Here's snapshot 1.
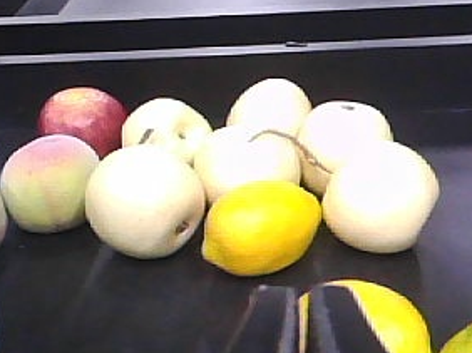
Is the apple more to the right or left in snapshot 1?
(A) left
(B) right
A
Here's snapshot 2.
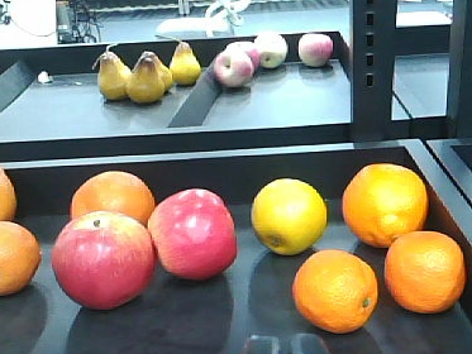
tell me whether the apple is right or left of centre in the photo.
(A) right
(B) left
B
